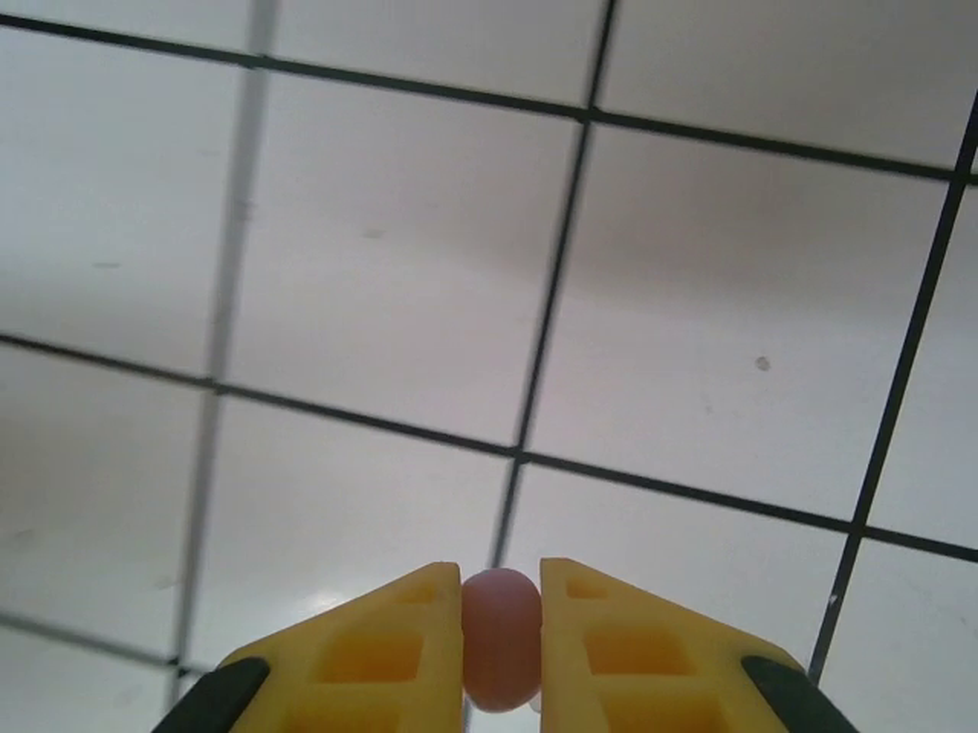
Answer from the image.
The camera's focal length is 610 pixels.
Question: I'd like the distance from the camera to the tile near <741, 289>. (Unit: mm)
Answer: 169

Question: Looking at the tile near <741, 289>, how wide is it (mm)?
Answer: 94

